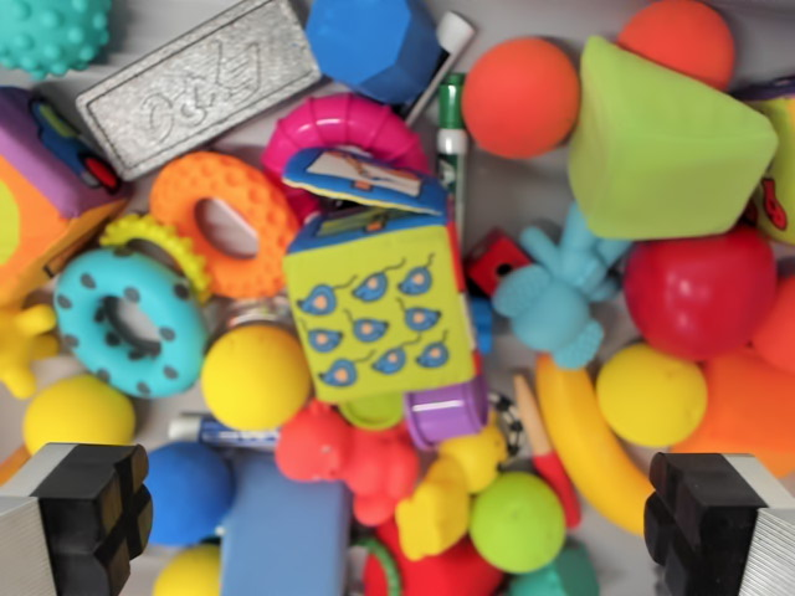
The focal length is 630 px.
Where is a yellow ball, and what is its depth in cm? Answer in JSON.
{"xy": [652, 391], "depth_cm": 36.6}
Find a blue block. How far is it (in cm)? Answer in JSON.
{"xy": [286, 528], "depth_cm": 39.7}
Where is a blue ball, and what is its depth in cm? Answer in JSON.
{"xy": [189, 481], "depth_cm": 37.5}
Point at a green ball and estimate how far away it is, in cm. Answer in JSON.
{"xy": [517, 524], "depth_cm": 38.9}
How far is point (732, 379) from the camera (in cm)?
38.2
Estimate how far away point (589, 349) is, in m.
0.372
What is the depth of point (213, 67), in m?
0.333
